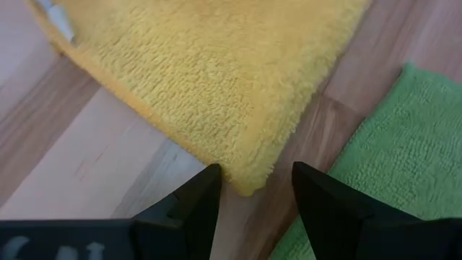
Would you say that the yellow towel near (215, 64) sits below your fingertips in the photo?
No.

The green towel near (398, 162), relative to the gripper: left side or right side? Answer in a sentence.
The lateral correction needed for the green towel near (398, 162) is to the right.

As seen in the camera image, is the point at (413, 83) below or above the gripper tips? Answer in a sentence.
The point at (413, 83) appears above the gripper tips in the camera image.

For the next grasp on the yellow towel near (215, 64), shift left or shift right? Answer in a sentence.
To grasp the yellow towel near (215, 64), the jaws have to slide left.

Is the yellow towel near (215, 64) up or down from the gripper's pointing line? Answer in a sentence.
In the tool frame, the vertical direction toward the yellow towel near (215, 64) is up.

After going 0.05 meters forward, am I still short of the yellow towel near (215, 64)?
No

